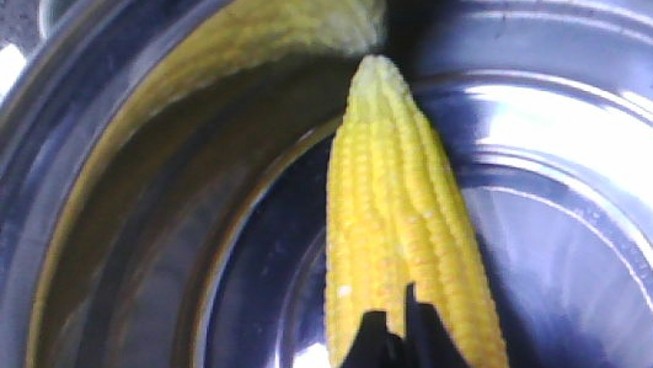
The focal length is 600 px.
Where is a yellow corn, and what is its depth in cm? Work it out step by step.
Pixel: (400, 228)
Endpoints: (329, 260), (472, 230)
Span in pixels = sqrt((472 - 329)**2 + (260 - 230)**2) = 146 px
Real span ~ 4.3 cm
Distance = focal length * real span / span in pixels = 600 * 4.3 / 146 = 17.7 cm
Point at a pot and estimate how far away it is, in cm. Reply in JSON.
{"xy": [592, 54], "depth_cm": 19.6}
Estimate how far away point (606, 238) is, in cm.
21.0
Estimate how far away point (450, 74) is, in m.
0.22
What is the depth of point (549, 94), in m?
0.21
